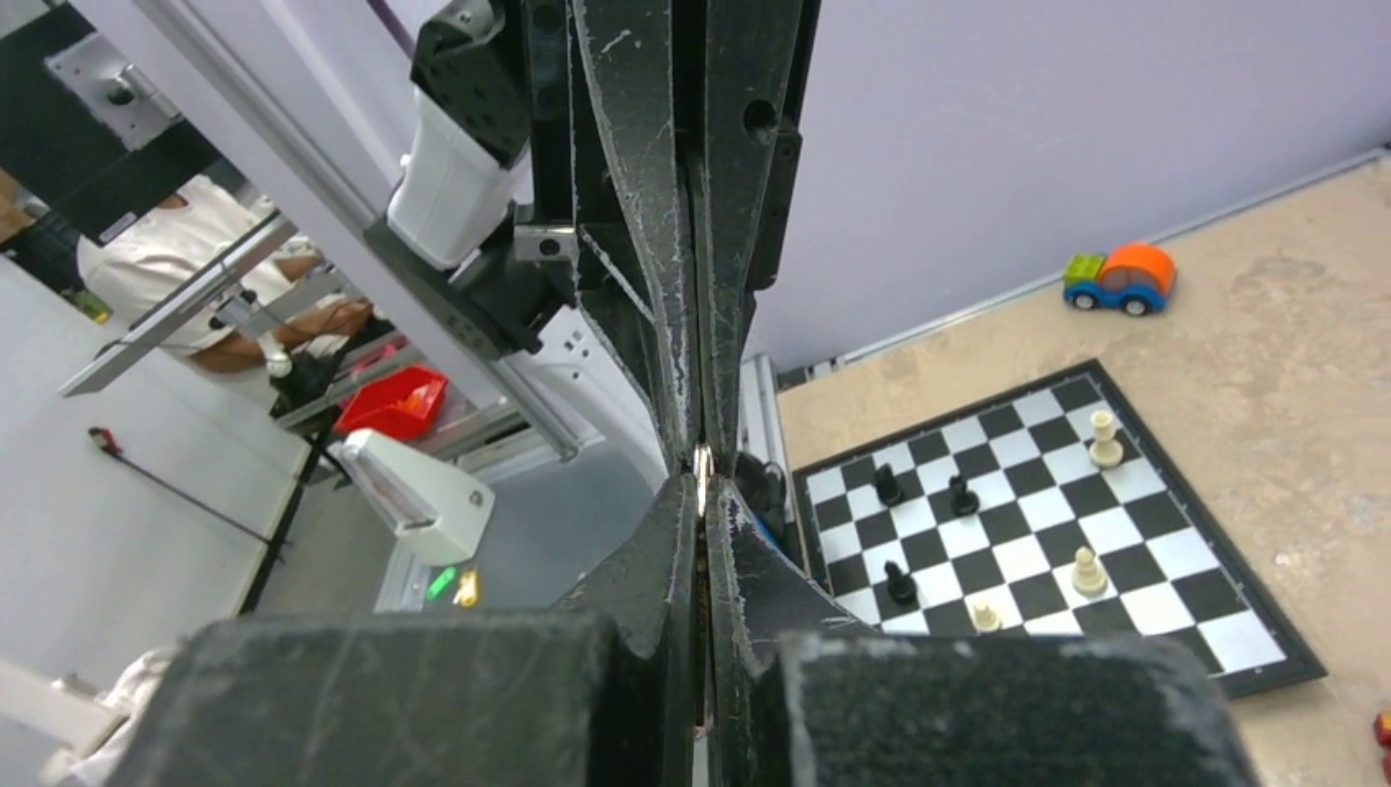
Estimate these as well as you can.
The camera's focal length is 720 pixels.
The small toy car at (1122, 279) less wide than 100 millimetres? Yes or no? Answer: Yes
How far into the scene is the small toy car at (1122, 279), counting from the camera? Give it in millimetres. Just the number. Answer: 703
